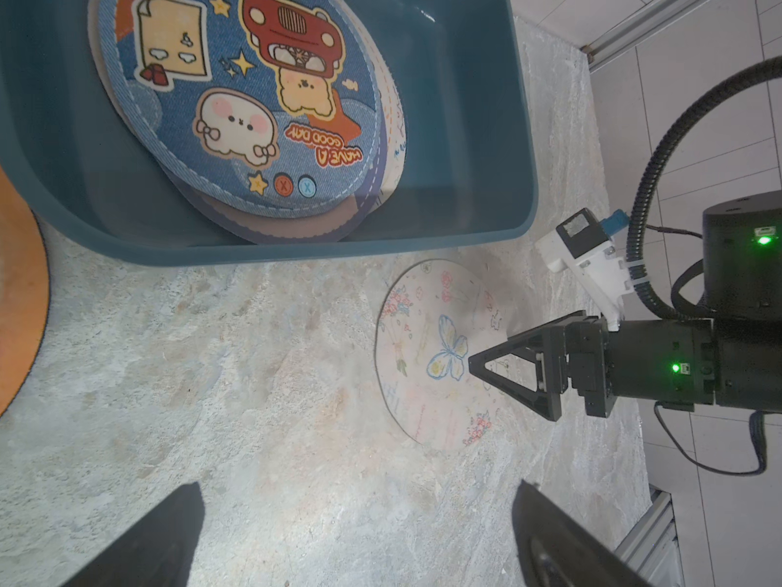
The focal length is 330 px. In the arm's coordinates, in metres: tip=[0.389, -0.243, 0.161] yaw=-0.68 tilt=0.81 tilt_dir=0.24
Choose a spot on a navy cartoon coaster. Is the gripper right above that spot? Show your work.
Navy cartoon coaster: pixel (246, 84)
Spot straight below the gripper: (244, 412)
Error right in the picture ≈ -0.015 m
Error up in the picture ≈ 0.197 m
Picture right, in the arm's axes = (cos(yaw), sin(yaw)) = (cos(-0.68), sin(-0.68)) = (0.778, -0.629)
Picture up, in the arm's axes = (-sin(yaw), cos(yaw)) = (0.629, 0.778)
Move = error right × picture right + error up × picture up = -0.015 × (0.778, -0.629) + 0.197 × (0.629, 0.778) = (0.112, 0.163) m
New position = tip + move = (0.389, -0.243) + (0.112, 0.163) = (0.501, -0.080) m
Length of the move = √(0.112² + 0.163²) = 0.198 m
Lined up (within 0.02 m)? 0.198 ≥ 0.02, so no
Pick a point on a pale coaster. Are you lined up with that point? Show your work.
Pale coaster: pixel (441, 321)
Spot straight below the gripper: (244, 412)
Error right in the picture ≈ 0.179 m
Error up in the picture ≈ 0.064 m
Picture right, in the arm's axes = (cos(yaw), sin(yaw)) = (cos(-0.68), sin(-0.68)) = (0.778, -0.629)
Picture up, in the arm's axes = (-sin(yaw), cos(yaw)) = (0.629, 0.778)
Move = error right × picture right + error up × picture up = 0.179 × (0.778, -0.629) + 0.064 × (0.629, 0.778) = (0.180, -0.063) m
New position = tip + move = (0.389, -0.243) + (0.180, -0.063) = (0.569, -0.306) m
Length of the move = √(0.180² + (-0.063)²) = 0.191 m
Lined up (within 0.02 m)? 0.191 ≥ 0.02, so no
